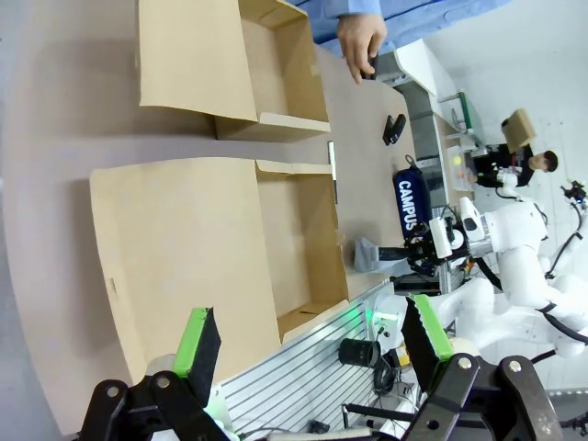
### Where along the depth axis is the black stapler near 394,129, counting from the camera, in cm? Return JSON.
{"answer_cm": 95.8}

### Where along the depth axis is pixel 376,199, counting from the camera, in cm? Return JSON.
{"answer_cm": 86.3}

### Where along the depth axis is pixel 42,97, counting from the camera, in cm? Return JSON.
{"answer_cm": 27.6}

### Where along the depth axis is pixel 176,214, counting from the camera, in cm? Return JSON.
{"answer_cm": 32.9}

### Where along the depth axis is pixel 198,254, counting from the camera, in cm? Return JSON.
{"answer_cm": 34.2}

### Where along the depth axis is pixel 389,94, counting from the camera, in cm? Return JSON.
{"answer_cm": 102.8}

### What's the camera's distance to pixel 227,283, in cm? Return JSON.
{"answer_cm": 36.3}

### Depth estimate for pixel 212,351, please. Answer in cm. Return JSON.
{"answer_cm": 12.5}

